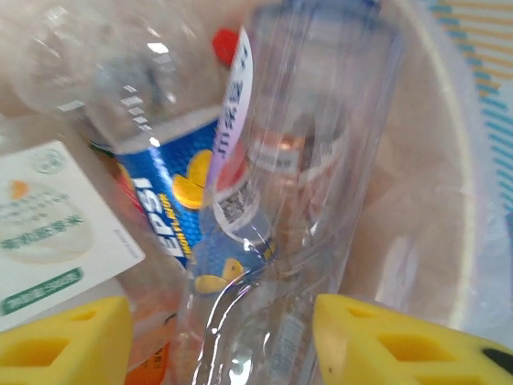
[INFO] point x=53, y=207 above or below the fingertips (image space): above
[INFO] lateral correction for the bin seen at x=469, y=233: right
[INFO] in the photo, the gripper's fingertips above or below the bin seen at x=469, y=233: below
